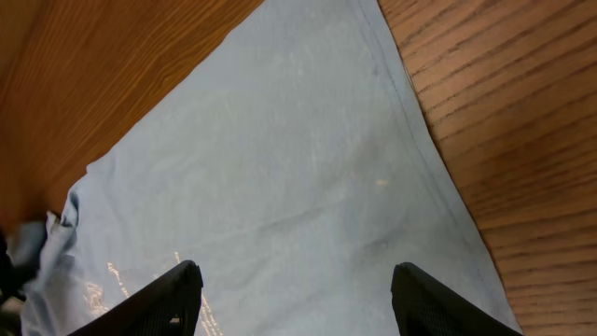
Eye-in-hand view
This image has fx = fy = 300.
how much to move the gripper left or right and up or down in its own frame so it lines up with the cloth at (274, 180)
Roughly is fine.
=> left 2 cm and down 4 cm
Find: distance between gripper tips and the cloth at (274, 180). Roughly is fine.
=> 14 cm
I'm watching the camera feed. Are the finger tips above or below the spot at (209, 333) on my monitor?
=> above
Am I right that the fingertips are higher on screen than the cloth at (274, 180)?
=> no
